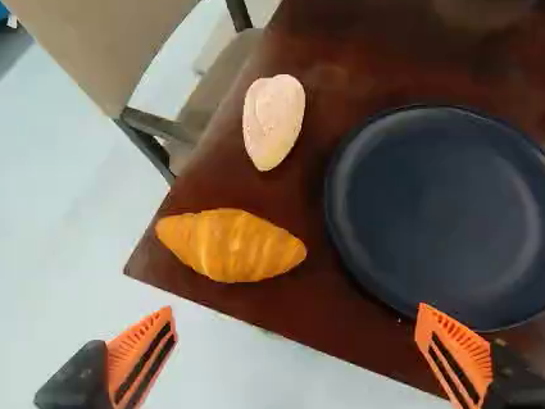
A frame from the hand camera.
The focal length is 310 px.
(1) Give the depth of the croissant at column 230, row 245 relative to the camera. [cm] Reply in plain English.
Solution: The distance from the camera to the croissant at column 230, row 245 is 26.6cm.
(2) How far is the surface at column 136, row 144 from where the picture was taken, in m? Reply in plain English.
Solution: The surface at column 136, row 144 is at a depth of 0.700m.
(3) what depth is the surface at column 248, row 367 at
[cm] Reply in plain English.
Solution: The surface at column 248, row 367 appears at a camera distance of 92.2cm.
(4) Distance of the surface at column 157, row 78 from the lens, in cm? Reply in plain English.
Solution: The surface at column 157, row 78 has a depth from the camera of 155.7cm.
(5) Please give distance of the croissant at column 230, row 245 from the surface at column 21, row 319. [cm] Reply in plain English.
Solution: Between the croissant at column 230, row 245 and the surface at column 21, row 319, the distance is 123.1cm.
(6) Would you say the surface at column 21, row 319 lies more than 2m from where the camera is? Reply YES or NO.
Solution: NO.
